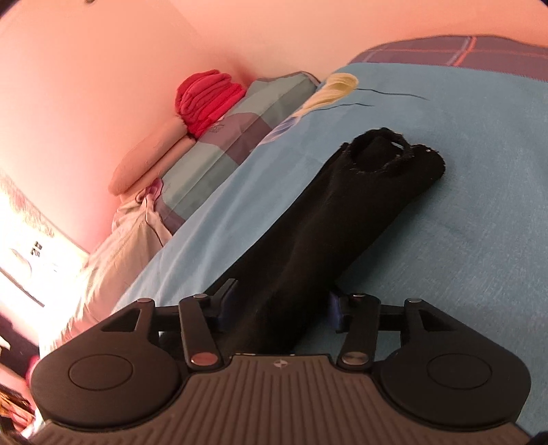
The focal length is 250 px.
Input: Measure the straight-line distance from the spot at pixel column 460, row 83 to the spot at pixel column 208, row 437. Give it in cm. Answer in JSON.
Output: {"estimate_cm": 30.4}
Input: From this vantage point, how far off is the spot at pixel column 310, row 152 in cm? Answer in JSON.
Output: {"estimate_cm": 28.1}
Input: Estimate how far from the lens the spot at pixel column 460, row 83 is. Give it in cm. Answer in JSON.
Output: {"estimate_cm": 18.1}
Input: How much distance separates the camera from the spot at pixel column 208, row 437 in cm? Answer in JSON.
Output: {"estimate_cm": 3.4}
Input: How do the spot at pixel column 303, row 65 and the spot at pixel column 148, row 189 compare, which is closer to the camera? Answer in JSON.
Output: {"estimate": "spot at pixel column 303, row 65"}
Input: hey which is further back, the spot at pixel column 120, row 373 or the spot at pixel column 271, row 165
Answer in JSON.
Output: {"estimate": "spot at pixel column 271, row 165"}
